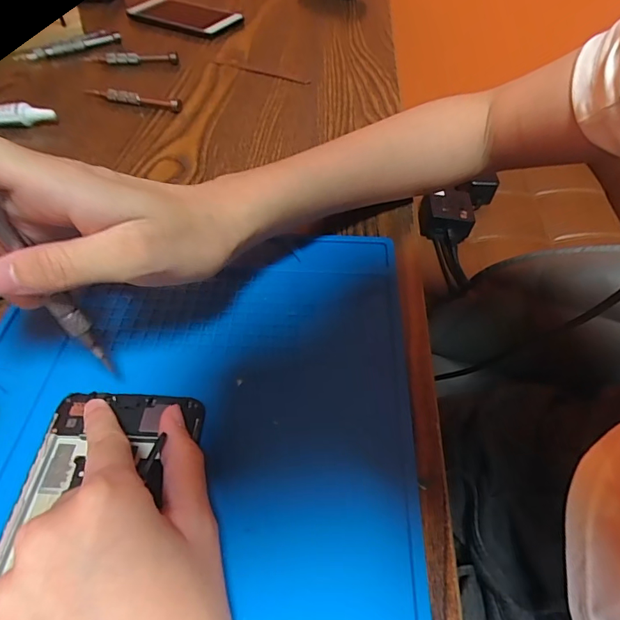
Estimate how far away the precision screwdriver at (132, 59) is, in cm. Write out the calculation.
Edges: (86, 58), (178, 58)
Real size across the view: about 9.8 cm
Apparent size = 178 - 86 = 92 px
Focal length: about 440 px
Distance = focal length * real size / apparent size = 440 * 9.8 / 92 = 46.9 cm
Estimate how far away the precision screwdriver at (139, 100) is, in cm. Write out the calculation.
Edges: (86, 91), (181, 106)
Real size across the view: about 9.0 cm
Apparent size = sqrt((181 - 86)^2 + (106 - 91)^2) = 96 px
Distance = focal length * real size / apparent size = 440 * 9.0 / 96 = 41.2 cm
